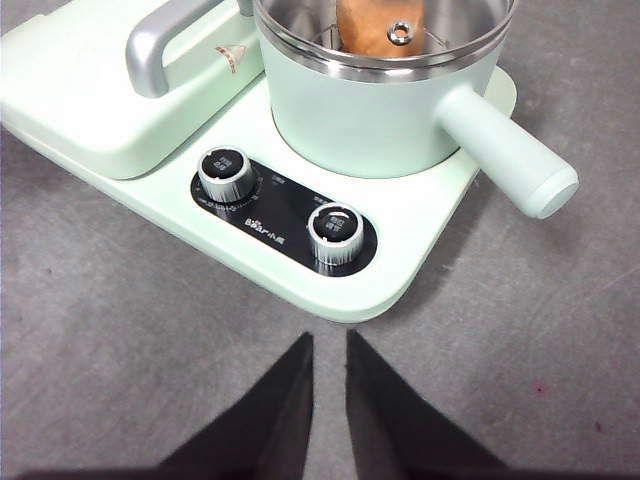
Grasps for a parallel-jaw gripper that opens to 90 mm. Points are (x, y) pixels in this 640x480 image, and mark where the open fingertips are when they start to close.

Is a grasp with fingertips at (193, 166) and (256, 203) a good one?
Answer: Yes

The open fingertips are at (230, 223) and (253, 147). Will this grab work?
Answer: No

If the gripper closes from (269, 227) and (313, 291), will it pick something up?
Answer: No

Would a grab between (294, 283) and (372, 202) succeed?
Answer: No

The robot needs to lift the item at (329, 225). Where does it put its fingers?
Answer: [[292, 236], [379, 240]]

